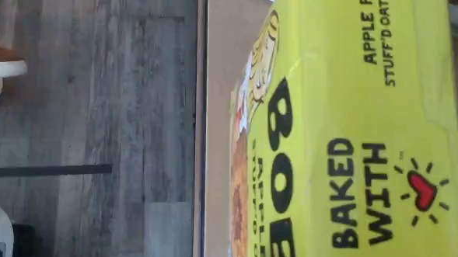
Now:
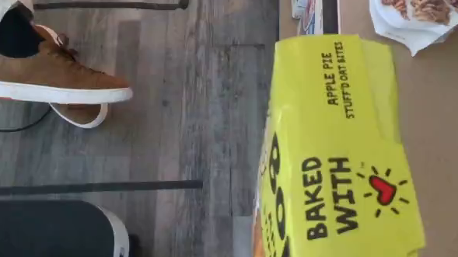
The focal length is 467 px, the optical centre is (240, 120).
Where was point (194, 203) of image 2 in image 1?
[102, 188]
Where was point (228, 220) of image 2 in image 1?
[139, 206]
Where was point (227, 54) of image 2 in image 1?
[142, 27]
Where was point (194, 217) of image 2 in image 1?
[101, 204]
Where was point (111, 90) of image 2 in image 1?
[4, 63]
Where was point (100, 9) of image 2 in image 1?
out of view
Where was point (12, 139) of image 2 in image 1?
out of view
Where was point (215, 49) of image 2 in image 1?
[128, 20]
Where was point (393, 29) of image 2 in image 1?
out of view
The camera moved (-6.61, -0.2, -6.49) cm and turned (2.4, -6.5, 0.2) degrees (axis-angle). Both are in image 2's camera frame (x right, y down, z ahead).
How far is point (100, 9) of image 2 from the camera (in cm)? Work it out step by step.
Same point in image 1: out of view, so can't triangulate
Estimated depth ≈ 116.5 cm
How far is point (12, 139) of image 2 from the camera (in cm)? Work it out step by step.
Same point in image 1: out of view, so can't triangulate
Estimated depth ≈ 106.0 cm
